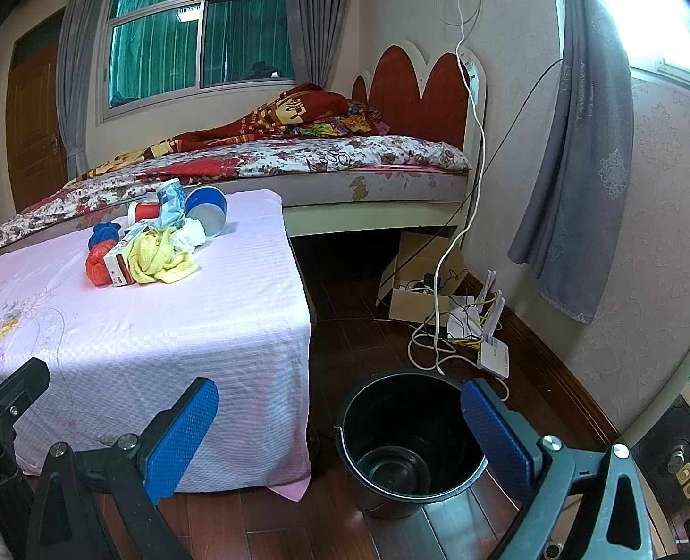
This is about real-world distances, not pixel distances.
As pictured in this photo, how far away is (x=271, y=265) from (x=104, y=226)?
407 mm

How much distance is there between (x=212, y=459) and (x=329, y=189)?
2.461 ft

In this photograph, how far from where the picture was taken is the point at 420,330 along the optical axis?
0.922 metres

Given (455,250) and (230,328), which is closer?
(230,328)

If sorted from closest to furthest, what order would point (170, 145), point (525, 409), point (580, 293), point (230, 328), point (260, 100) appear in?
1. point (230, 328)
2. point (580, 293)
3. point (525, 409)
4. point (170, 145)
5. point (260, 100)

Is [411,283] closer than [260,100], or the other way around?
[411,283]

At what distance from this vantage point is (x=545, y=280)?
578mm

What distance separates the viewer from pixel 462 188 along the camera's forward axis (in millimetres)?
978

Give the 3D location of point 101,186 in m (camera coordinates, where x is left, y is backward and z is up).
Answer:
(0.734, -0.614, 0.298)

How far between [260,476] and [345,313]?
0.643m

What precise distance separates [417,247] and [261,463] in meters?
0.928

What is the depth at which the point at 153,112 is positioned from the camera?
5.134 feet

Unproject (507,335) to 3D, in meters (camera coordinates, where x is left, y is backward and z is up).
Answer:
(-0.569, -0.888, -0.187)

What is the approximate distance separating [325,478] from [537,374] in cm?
70.0

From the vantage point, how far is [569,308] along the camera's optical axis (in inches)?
19.87

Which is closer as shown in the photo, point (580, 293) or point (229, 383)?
point (229, 383)

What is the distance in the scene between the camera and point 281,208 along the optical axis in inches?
23.24

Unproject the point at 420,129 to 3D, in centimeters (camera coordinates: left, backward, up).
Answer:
(-34.8, -117.7, 69.3)

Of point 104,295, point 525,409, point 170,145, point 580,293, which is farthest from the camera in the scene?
point 170,145

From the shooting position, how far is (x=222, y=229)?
0.456 m

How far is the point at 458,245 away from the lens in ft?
3.532

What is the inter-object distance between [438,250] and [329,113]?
3.133ft

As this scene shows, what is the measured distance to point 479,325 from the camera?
0.894 meters
